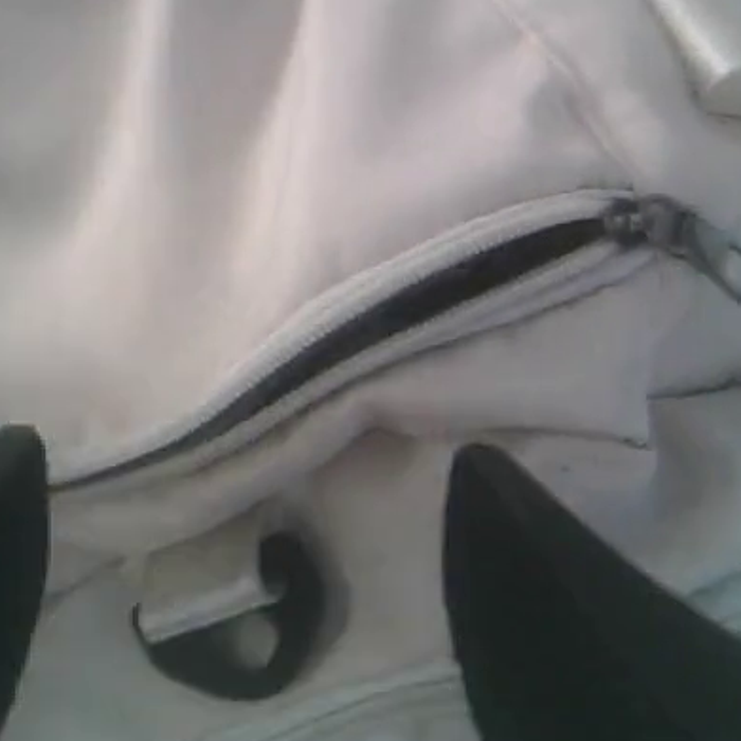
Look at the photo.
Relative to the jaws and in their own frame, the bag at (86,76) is 5 centimetres to the left, 2 centimetres up and 20 centimetres forward.
